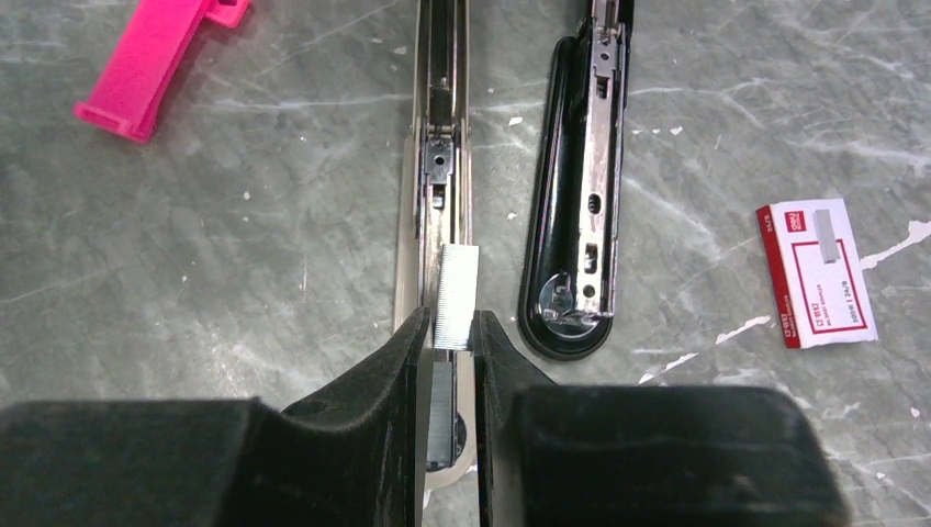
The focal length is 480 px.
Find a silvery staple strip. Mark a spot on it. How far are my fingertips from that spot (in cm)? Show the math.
Where the fingertips would meet: at (455, 321), depth ~ 14.9 cm
Silvery staple strip: at (455, 296), depth ~ 15.2 cm
Forward = object depth - fingertip depth = 15.2 - 14.9 = 0.3 cm
Right of the fingertips ~ 0.0 cm
Down from the fingertips ~ -0.7 cm
Distance = sqrt(forward**2 + right**2 + down**2) = sqrt(0.3**2 + 0.0**2 + (-0.7)**2) = 0.8 cm
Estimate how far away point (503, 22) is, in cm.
24.4
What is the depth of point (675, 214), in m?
0.23
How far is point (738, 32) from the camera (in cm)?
25.6
